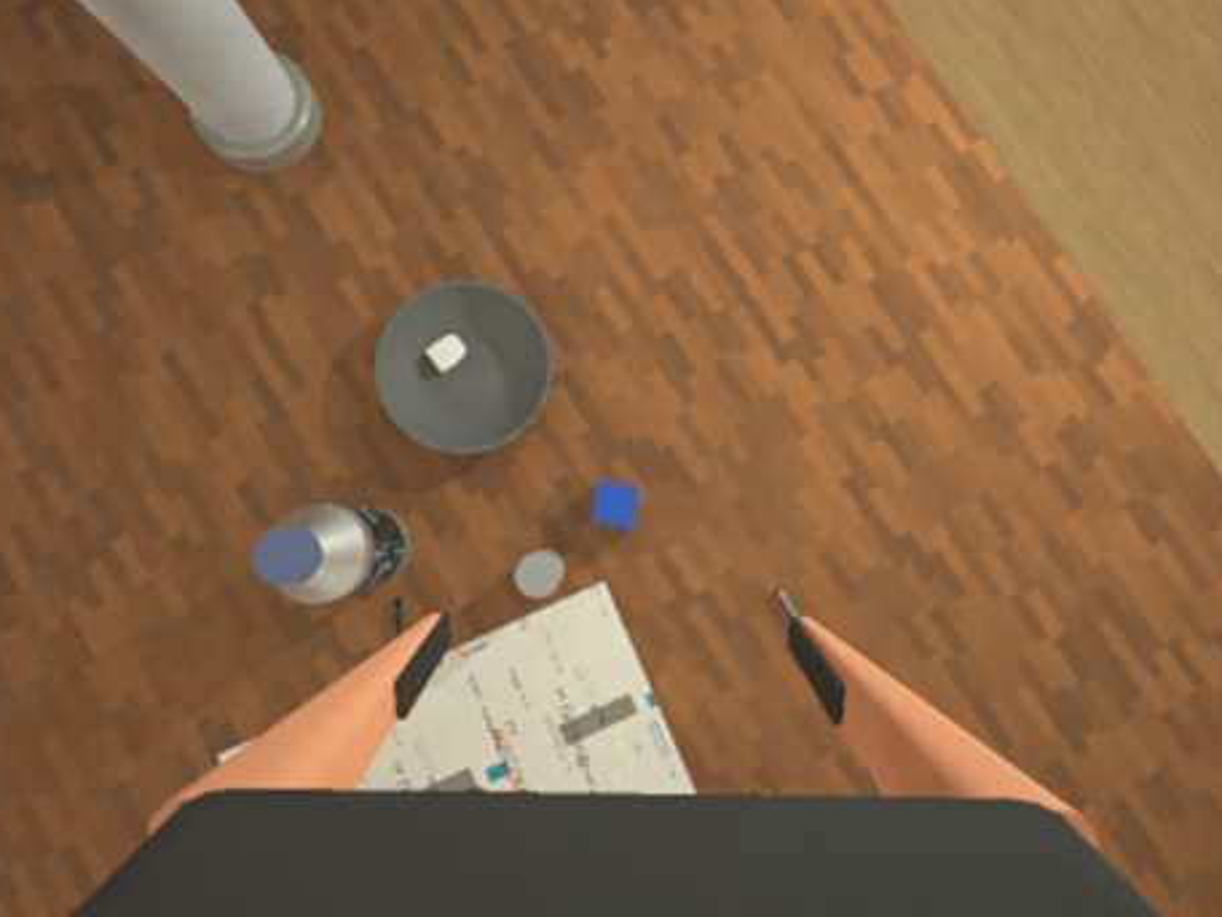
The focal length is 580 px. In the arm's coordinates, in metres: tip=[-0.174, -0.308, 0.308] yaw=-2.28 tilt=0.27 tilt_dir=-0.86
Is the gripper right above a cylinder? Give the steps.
Cylinder: at (539, 572)
Going straight down, the gripper lands at: (601, 560)
Error right in the image ≈ -0.041 m
Error up in the image ≈ -0.005 m
Image right, in the arm's axes = (cos(yaw), sin(yaw)) = (cos(-2.28), sin(-2.28)) = (-0.651, -0.759)
Image up, in the arm's axes = (-sin(yaw), cos(yaw)) = (0.759, -0.651)
Move = error right × image right + error up × image up = -0.041 × (-0.651, -0.759) + (-0.005) × (0.759, -0.651) = (0.023, 0.034) m
Target = tip + move = (-0.174, -0.308) + (0.023, 0.034) = (-0.151, -0.274) m
Distance to move = √(0.023² + 0.034²) = 0.041 m
Lined up (within 0.02 m)? 0.041 ≥ 0.02, so no
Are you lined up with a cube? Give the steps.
Cube: at (615, 505)
Going straight down, the gripper lands at: (601, 560)
Error right in the image ≈ 0.008 m
Error up in the image ≈ 0.040 m
Image right, in the arm's axes = (cos(yaw), sin(yaw)) = (cos(-2.28), sin(-2.28)) = (-0.651, -0.759)
Image up, in the arm's axes = (-sin(yaw), cos(yaw)) = (0.759, -0.651)
Move = error right × image right + error up × image up = 0.008 × (-0.651, -0.759) + 0.040 × (0.759, -0.651) = (0.025, -0.032) m
Target = tip + move = (-0.174, -0.308) + (0.025, -0.032) = (-0.149, -0.340) m
Distance to move = √(0.025² + (-0.032)²) = 0.041 m
Lined up (within 0.02 m)? 0.041 ≥ 0.02, so no
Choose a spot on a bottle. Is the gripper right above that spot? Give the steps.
Bottle: at (333, 551)
Going straight down, the gripper lands at: (601, 560)
Error right in the image ≈ -0.152 m
Error up in the image ≈ 0.010 m
Image right, in the arm's axes = (cos(yaw), sin(yaw)) = (cos(-2.28), sin(-2.28)) = (-0.651, -0.759)
Image up, in the arm's axes = (-sin(yaw), cos(yaw)) = (0.759, -0.651)
Move = error right × image right + error up × image up = -0.152 × (-0.651, -0.759) + 0.010 × (0.759, -0.651) = (0.107, 0.109) m
Target = tip + move = (-0.174, -0.308) + (0.107, 0.109) = (-0.067, -0.199) m
Distance to move = √(0.107² + 0.109²) = 0.153 m
Lined up (within 0.02 m)? 0.153 ≥ 0.02, so no
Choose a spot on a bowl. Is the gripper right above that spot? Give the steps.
Bowl: at (475, 382)
Going straight down, the gripper lands at: (601, 560)
Error right in the image ≈ -0.098 m
Error up in the image ≈ 0.132 m
Image right, in the arm's axes = (cos(yaw), sin(yaw)) = (cos(-2.28), sin(-2.28)) = (-0.651, -0.759)
Image up, in the arm's axes = (-sin(yaw), cos(yaw)) = (0.759, -0.651)
Move = error right × image right + error up × image up = -0.098 × (-0.651, -0.759) + 0.132 × (0.759, -0.651) = (0.164, -0.012) m
Target = tip + move = (-0.174, -0.308) + (0.164, -0.012) = (-0.010, -0.320) m
Distance to move = √(0.164² + (-0.012)²) = 0.164 m
Lined up (within 0.02 m)? 0.164 ≥ 0.02, so no
